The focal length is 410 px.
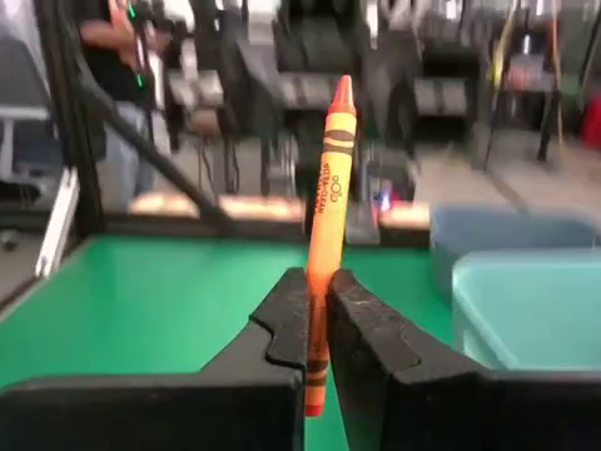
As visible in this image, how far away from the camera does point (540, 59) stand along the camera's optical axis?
3.836 m

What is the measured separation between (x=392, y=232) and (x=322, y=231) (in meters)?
0.540

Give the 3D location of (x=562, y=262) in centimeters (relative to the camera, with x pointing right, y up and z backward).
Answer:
(21.9, -3.1, -34.5)

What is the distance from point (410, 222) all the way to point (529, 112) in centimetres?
414.3

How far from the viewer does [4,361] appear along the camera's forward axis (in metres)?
0.381

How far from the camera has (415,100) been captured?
231mm

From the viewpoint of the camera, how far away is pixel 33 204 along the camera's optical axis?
2.313 feet

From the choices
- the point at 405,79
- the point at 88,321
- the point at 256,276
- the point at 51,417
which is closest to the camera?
the point at 51,417

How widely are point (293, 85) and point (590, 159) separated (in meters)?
4.907

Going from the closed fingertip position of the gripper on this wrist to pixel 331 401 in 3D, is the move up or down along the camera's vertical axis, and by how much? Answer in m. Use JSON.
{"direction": "down", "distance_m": 0.134}

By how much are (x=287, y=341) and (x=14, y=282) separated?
0.572 m

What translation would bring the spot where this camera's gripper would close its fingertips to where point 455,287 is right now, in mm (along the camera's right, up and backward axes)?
(104, -27, -187)

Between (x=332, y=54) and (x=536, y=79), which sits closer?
(x=332, y=54)

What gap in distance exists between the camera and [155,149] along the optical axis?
0.576m

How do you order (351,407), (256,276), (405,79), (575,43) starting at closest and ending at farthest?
(351,407) → (405,79) → (256,276) → (575,43)

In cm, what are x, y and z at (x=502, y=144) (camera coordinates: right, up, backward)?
(209.3, 83.9, -426.2)

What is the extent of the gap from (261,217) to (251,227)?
48 millimetres

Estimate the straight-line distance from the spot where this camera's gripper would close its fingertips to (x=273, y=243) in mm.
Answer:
516

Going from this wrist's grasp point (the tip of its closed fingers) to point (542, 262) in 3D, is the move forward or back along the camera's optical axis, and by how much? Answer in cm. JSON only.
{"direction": "forward", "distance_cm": 23.4}

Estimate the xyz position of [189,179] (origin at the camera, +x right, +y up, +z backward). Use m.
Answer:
(-0.163, 0.067, -0.592)

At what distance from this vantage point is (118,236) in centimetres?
63.4

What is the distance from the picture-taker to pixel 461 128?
0.796ft

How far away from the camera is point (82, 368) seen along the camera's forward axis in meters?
0.376

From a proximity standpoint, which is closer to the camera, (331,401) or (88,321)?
(331,401)

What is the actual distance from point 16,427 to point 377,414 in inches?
2.01

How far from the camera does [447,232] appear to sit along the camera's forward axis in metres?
0.574

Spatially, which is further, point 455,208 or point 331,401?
point 455,208
